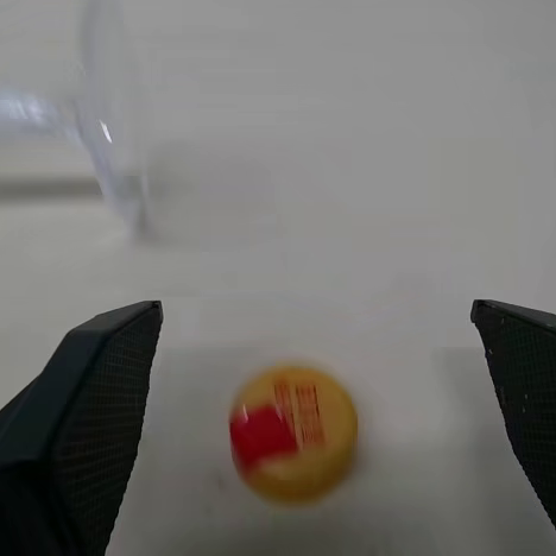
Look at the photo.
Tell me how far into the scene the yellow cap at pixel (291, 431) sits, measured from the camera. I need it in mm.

Roughly 104 millimeters from the viewpoint.

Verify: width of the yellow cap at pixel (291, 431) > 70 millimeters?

No

